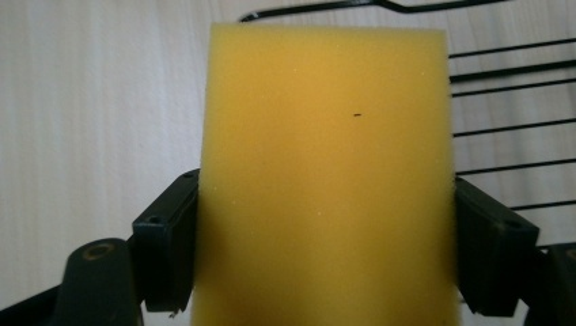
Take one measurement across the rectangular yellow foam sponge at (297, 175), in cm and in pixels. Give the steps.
Actual size ≈ 6.6 cm
Opposite edges: (201, 175), (451, 175)
Size in pixels = 451 − 201 = 250 px
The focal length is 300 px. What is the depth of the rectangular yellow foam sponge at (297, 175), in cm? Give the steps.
Depth = focal length × actual size / size in pixels = 300 × 6.6 / 250 = 7.9 cm
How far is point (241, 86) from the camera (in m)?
0.079
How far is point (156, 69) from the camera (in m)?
0.177
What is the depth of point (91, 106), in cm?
17.7
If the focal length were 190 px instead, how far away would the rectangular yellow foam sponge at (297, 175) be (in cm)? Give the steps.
Depth = focal length × actual size / size in pixels = 190 × 6.6 / 250 = 5.0 cm
